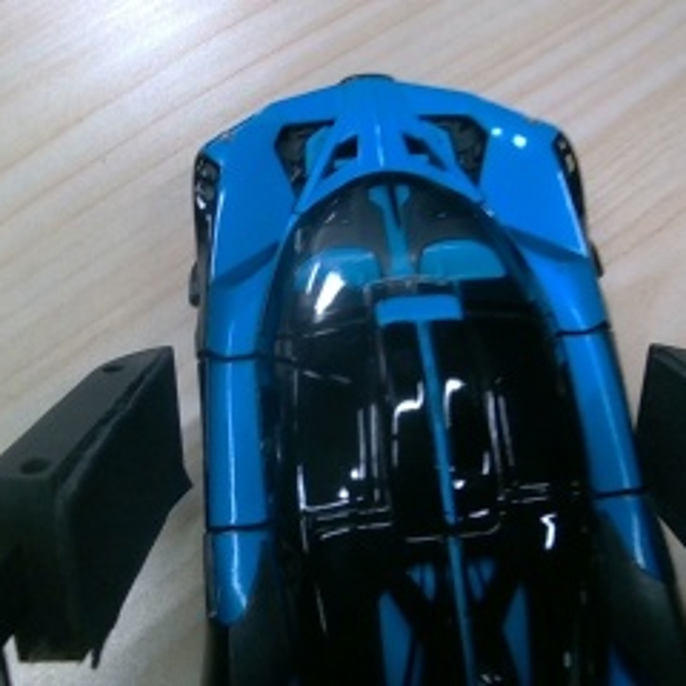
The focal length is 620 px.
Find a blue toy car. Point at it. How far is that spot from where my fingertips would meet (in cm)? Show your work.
Where the fingertips would meet: pixel (399, 384), depth ≈ 11.4 cm
Blue toy car: pixel (435, 550), depth ≈ 7.4 cm
Ahead = object depth - fingertip depth = 7.4 - 11.4 = -4.0 cm
Right of the fingertips ≈ 0.1 cm
Down from the fingertips ≈ 1.7 cm
Total distance = √(ahead² + right² + down²) = √((-4.0)² + 0.1² + 1.7²) = 4.3 cm
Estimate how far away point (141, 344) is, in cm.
11.9
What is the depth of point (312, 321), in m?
0.089
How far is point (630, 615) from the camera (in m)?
0.072
